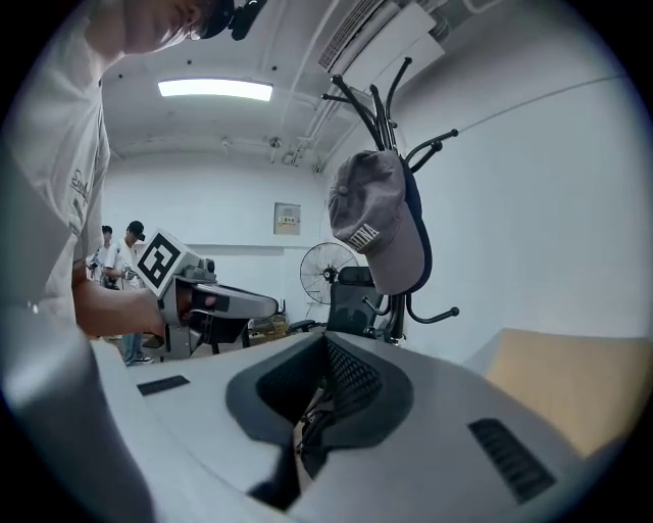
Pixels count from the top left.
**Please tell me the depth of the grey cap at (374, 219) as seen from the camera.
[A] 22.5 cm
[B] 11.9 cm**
[A]

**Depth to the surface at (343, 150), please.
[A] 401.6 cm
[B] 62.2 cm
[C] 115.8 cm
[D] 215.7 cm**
[D]

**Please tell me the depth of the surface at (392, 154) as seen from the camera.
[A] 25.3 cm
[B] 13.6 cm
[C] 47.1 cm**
[A]

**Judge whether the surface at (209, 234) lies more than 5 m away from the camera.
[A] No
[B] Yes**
[A]

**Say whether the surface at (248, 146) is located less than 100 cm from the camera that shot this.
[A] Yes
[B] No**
[B]

